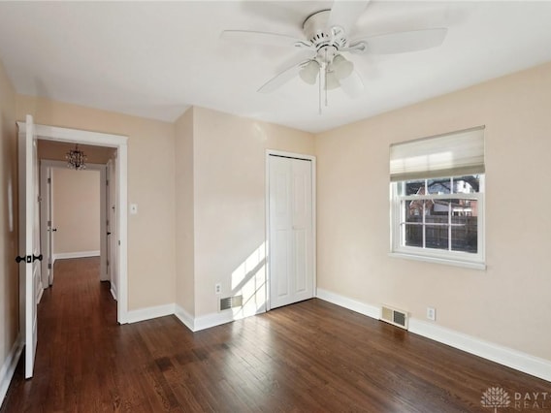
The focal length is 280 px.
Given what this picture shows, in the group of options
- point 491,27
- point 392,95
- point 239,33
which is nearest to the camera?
point 239,33

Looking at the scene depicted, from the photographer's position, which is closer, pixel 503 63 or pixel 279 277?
pixel 503 63

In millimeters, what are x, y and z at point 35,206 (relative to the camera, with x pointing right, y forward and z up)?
(-2302, 2738, -4)

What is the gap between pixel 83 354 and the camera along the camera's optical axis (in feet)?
8.61

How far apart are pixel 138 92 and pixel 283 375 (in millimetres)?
2887

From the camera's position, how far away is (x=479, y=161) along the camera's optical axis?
8.45 feet

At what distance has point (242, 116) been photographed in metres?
3.52

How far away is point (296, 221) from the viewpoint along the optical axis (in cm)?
407

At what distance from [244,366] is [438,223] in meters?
2.37

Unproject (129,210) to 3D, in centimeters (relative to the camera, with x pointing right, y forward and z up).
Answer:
(-174, 339, -5)

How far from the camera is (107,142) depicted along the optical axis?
3.23 metres

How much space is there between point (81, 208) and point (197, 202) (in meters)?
6.49

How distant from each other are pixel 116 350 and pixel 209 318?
0.91 meters

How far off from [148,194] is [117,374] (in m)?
1.95

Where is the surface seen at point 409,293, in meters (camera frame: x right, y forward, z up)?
(1.48, 3.09, -0.95)

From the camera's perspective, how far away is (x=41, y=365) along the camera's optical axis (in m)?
2.44

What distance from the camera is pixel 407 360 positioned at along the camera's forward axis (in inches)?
97.7

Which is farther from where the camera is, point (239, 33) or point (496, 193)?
point (496, 193)

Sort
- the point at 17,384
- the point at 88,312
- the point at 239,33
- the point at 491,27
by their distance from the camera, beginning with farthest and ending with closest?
the point at 88,312, the point at 17,384, the point at 491,27, the point at 239,33

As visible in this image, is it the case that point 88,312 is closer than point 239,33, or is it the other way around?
point 239,33

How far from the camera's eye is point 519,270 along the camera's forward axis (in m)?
2.34

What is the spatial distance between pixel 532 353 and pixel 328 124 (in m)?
3.11

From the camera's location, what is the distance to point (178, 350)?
2704 mm
